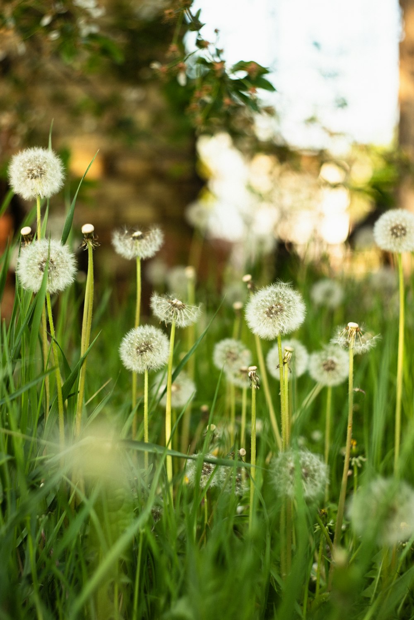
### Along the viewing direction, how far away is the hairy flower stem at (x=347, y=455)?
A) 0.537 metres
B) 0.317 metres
A)

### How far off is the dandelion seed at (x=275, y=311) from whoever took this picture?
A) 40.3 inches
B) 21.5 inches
B)

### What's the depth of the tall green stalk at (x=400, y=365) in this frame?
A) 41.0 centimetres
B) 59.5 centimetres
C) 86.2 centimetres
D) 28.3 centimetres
B)

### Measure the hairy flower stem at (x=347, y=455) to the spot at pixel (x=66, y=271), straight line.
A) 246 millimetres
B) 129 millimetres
A)

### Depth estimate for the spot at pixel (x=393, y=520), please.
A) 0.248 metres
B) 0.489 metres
B)

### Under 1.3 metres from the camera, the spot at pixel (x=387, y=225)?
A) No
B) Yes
B)

